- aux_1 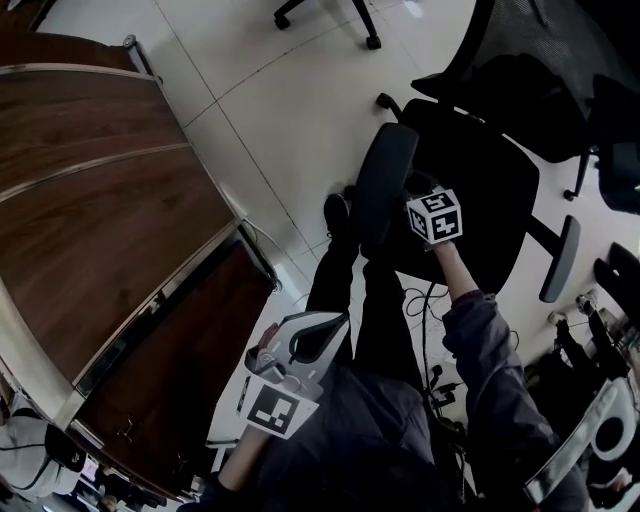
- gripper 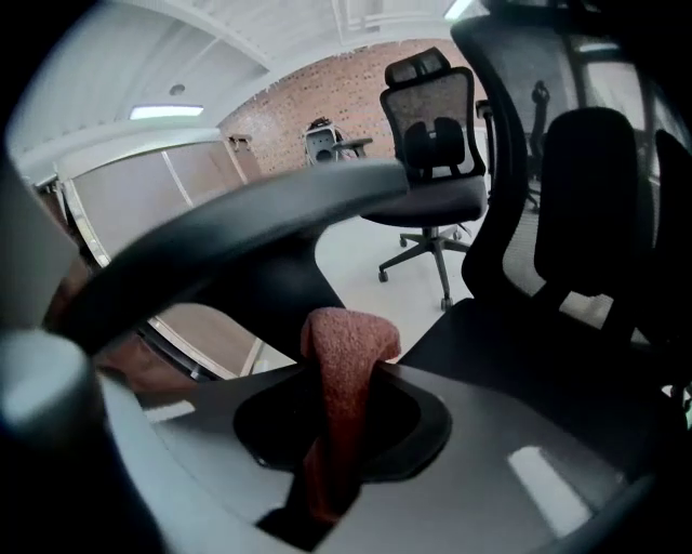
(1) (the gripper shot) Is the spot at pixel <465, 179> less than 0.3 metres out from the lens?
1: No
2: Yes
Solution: 1
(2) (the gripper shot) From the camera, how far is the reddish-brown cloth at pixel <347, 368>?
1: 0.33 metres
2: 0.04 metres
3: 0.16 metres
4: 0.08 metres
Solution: 4
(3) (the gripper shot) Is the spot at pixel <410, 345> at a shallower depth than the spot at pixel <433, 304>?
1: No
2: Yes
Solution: 2
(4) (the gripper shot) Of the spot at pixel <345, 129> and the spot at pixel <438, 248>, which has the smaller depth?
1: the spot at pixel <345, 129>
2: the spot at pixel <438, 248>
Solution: 2
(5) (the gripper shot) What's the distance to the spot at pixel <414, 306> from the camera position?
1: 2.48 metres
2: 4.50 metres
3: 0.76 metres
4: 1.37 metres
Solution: 3
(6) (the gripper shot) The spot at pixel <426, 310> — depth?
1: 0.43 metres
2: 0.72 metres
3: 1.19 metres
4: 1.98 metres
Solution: 2
